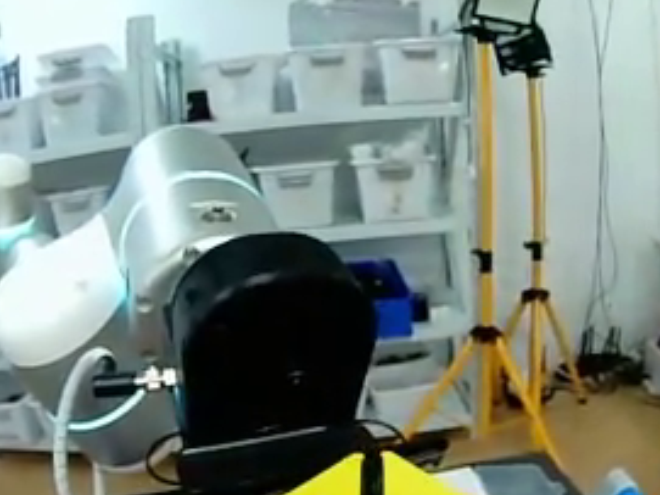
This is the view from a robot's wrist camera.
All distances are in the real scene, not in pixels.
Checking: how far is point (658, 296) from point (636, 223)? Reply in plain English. The estimated distance from point (636, 223) to point (658, 296) is 1.6 feet.
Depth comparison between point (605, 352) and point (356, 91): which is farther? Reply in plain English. Between point (605, 352) and point (356, 91), the one lying at greater depth is point (605, 352).
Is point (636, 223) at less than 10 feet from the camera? Yes
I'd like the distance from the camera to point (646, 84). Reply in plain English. In camera coordinates, point (646, 84) has a depth of 7.4 feet.
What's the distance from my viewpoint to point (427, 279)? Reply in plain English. The z-distance from the camera to point (427, 279) is 8.0 feet.
